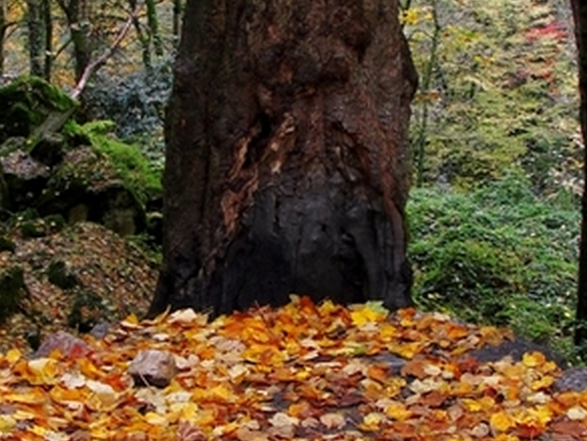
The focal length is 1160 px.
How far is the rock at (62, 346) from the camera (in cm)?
503.5
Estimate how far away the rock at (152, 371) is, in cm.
473.4
